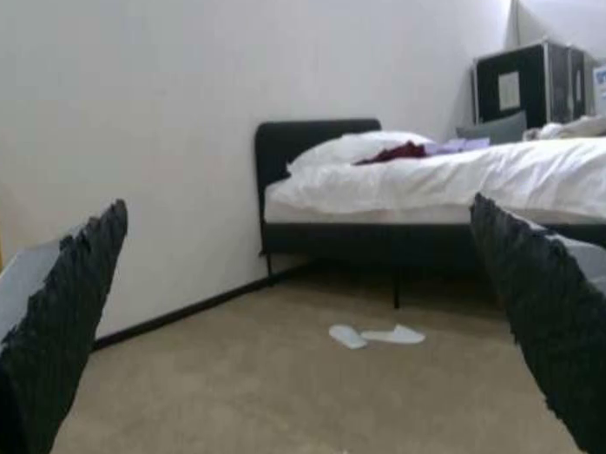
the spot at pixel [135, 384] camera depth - 1.70 m
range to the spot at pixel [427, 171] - 2.02 m
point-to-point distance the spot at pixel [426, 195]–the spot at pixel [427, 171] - 0.09 m
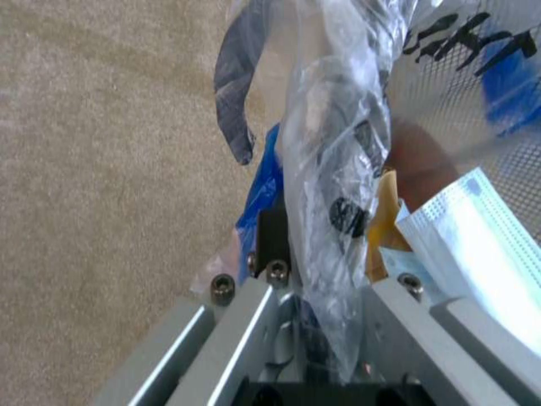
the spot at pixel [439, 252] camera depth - 0.15 m
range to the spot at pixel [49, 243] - 0.35 m
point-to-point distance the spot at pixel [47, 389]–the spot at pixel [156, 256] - 0.16 m
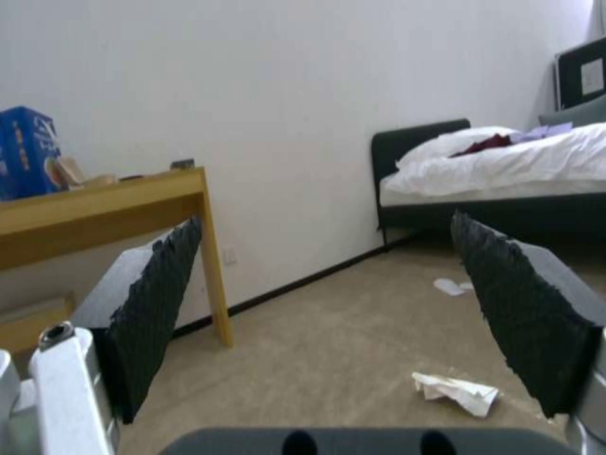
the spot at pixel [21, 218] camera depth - 1.35 m
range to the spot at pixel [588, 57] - 3.96 m
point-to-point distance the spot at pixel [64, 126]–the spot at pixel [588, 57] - 5.64 m
